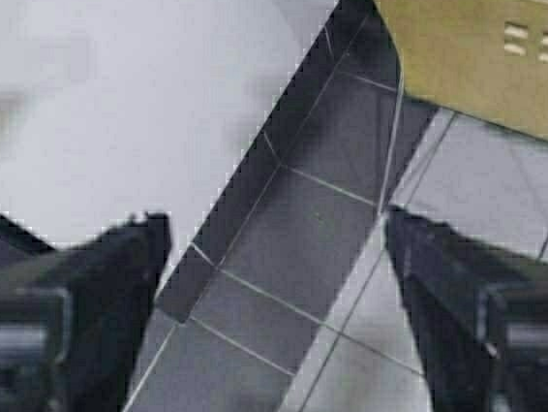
the tiled floor @ (301, 234) depth from viewpoint	1.3 metres
closest between the spot at (437, 36) and the spot at (195, 290)	the spot at (437, 36)
depth excess of the spot at (369, 44) over the spot at (202, 57)	0.5 metres
the spot at (195, 290) ↔ the spot at (57, 36) distance	0.7 metres
the spot at (342, 278) depth estimate	1.2 metres
the spot at (57, 36) distance from lens	0.7 metres
the spot at (369, 44) to the tiled floor @ (301, 234) dist	0.5 metres
viewer distance to the spot at (283, 291)	1.3 metres
